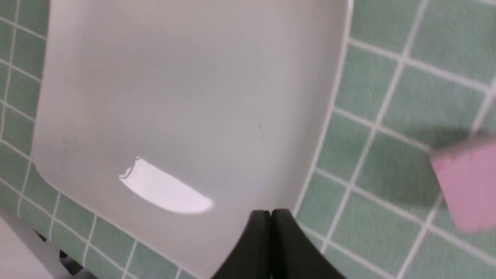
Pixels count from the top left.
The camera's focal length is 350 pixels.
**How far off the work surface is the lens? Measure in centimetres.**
~24.3 centimetres

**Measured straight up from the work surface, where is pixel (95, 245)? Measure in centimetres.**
~0.0 centimetres

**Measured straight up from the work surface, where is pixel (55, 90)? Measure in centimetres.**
~1.8 centimetres

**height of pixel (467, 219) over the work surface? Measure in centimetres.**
~3.6 centimetres

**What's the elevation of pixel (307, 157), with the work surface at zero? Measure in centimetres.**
~1.6 centimetres

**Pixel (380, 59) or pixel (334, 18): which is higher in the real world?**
Pixel (334, 18)

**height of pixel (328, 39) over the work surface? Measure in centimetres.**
~1.8 centimetres

